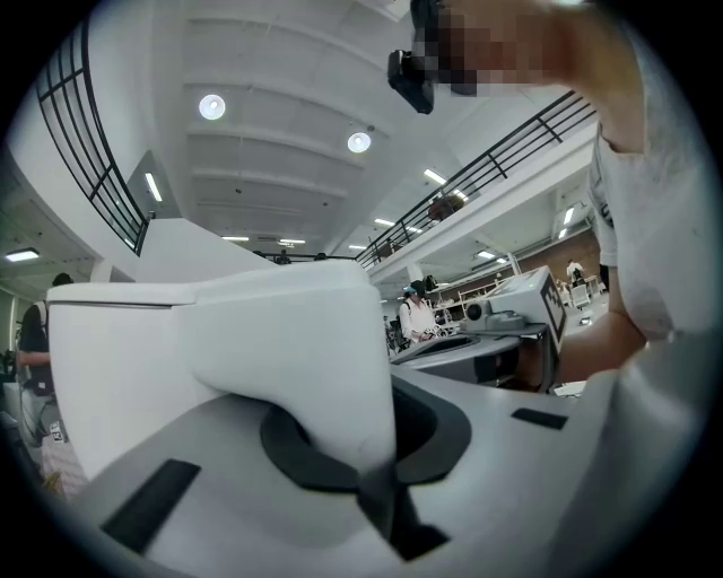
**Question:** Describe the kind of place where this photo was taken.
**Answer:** A large indoor workspace with a high ceiling

**Question:** How far off is point x=217, y=261 from whoever took this picture? In m, please.
**Answer:** 2.31

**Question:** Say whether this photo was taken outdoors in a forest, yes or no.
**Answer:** No

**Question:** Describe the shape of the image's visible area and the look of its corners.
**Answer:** Round fisheye view with black corners

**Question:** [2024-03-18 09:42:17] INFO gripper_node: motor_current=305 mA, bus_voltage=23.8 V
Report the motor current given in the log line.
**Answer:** 305 mA

